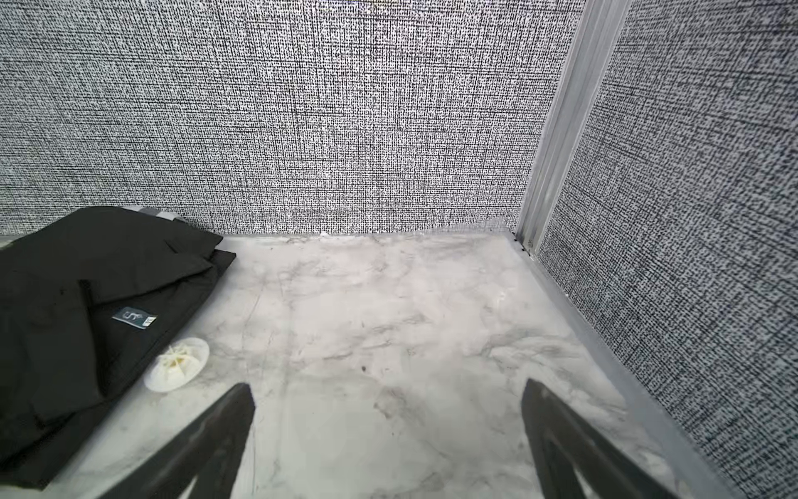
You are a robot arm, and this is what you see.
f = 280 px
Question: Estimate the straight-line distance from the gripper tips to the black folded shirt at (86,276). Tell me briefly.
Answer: Around 394 millimeters, I'd say.

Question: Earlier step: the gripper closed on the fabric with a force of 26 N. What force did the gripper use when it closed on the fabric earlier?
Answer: 26 N

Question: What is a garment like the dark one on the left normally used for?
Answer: Wearing on the body

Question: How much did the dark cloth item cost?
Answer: Can't tell from the photo

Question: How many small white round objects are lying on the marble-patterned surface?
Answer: There is one small white round object.

